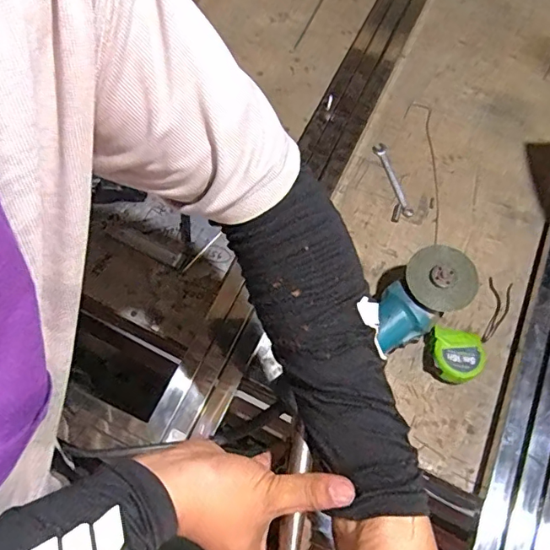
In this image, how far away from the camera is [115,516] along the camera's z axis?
0.32 m

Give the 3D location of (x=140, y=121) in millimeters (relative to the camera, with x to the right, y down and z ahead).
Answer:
(-79, -90, 293)

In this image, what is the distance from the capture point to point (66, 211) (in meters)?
0.29

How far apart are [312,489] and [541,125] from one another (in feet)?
2.38

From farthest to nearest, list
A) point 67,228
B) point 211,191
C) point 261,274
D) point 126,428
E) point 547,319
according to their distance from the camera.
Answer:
point 547,319
point 126,428
point 261,274
point 211,191
point 67,228

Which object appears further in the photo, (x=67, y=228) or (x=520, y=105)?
(x=520, y=105)

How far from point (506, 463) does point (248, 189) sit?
454mm

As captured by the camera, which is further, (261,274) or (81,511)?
(261,274)

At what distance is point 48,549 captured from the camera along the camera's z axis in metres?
0.29

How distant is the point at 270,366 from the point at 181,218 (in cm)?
24.9

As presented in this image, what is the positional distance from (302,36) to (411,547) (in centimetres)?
80.3

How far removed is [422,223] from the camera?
743mm

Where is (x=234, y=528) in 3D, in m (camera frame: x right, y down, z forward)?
(-0.029, 0.178, 0.349)

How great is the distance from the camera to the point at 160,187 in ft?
1.11

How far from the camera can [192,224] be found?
0.72 meters

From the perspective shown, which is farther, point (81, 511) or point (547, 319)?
point (547, 319)

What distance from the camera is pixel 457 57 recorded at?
33.77 inches

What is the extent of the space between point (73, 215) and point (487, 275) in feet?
1.94

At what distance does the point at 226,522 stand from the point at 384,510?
0.363 feet

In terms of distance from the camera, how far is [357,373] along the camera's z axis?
370 mm

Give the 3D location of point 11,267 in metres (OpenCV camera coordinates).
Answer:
(-0.127, -0.003, 0.240)

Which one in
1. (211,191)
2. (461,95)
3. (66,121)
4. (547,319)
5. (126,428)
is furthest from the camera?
(461,95)

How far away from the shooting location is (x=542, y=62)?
0.87 metres
